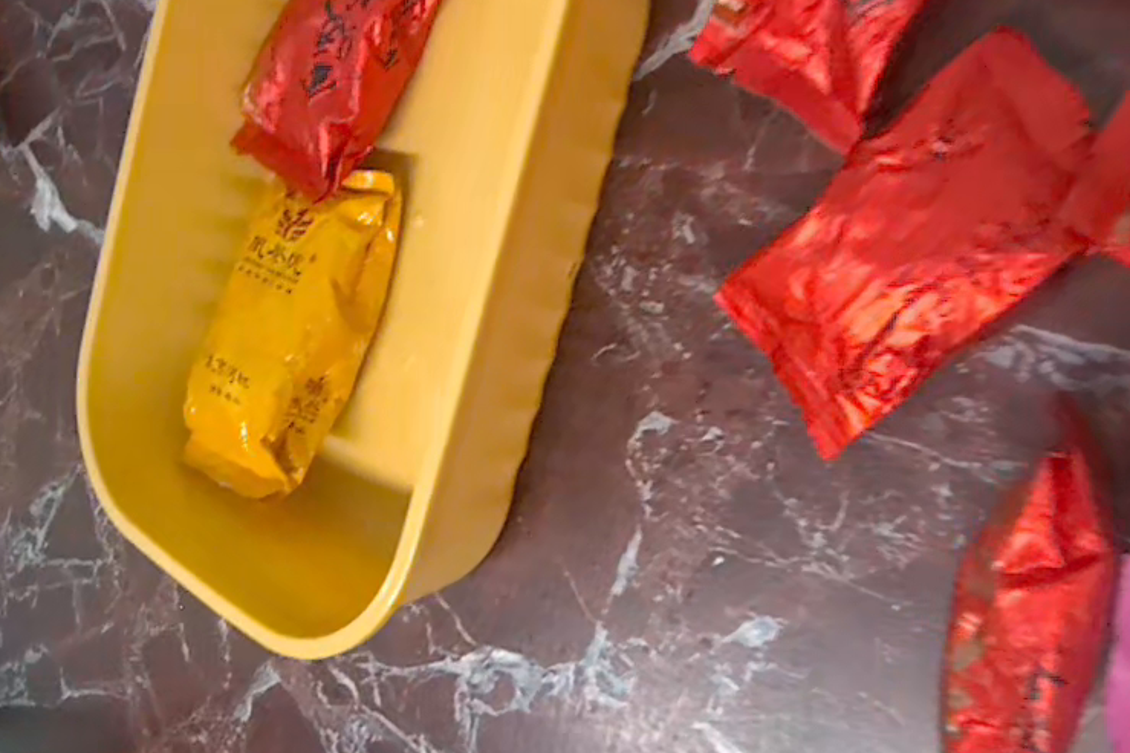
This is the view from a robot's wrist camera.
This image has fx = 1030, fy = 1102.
1. What's the z-distance of the yellow sachet seen at (306, 286) from the camera?
A) 195.4 centimeters
B) 35.0 centimeters
C) 62.0 centimeters
D) 110.1 centimeters
B)
2. How much jaw opening does the yellow sachet seen at (306, 286) require?
A) 5.4 centimeters
B) 2.5 centimeters
A)
